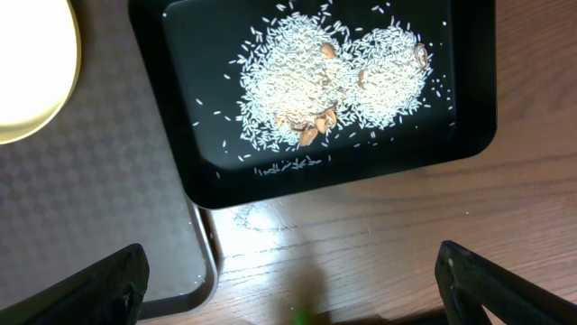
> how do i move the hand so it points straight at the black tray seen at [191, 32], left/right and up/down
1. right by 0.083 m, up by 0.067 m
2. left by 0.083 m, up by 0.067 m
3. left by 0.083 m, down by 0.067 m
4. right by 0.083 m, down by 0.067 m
2. left by 0.083 m, up by 0.067 m
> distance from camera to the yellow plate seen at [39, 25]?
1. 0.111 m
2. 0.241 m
2. 0.241 m
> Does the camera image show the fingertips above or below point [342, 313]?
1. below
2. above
2. above
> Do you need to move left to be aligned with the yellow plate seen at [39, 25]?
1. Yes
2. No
1. Yes
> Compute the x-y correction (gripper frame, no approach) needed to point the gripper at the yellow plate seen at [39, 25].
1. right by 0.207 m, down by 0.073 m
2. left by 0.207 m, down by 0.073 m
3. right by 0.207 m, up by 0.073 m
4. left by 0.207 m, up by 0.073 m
4. left by 0.207 m, up by 0.073 m
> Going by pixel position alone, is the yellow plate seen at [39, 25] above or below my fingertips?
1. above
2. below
1. above
